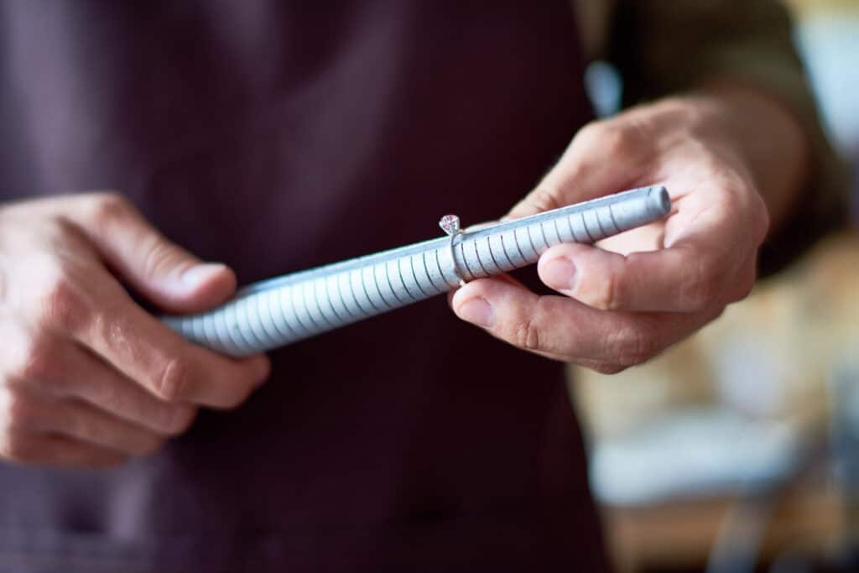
Operator: Quick one: depth of the ring sizer mandrel at (405, 275)? Measure in cm. A rough figure will do.
Robot: In camera coordinates, the ring sizer mandrel at (405, 275) has a depth of 41 centimeters.
Operator: distance camera point (444, 161)
Measure in cm. A rough figure will do.
Robot: The distance from the camera to point (444, 161) is 54 centimeters.
Operator: distance from camera to the silver ring at (452, 233)? Measure in cm. A rough figure will do.
Robot: The depth at the silver ring at (452, 233) is 41 centimeters.
Operator: What's the camera's distance to point (815, 131)? Measure in cm. A rough figure will do.
Robot: The camera sees point (815, 131) at a depth of 60 centimeters.
Operator: Depth to point (357, 70), please. Measure in cm. A rough figure will do.
Robot: Looking through the camera, point (357, 70) is about 53 centimeters away.
